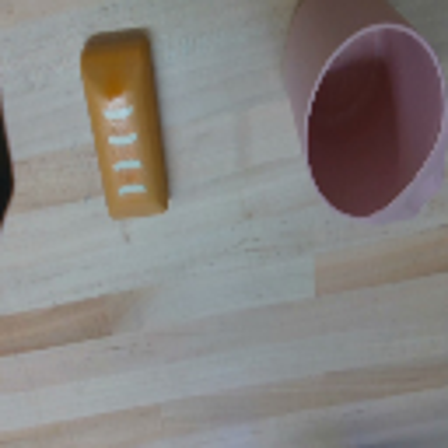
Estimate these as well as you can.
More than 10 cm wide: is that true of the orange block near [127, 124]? no
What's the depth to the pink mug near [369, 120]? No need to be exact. around 31 cm
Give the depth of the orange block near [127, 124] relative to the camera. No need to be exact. around 30 cm
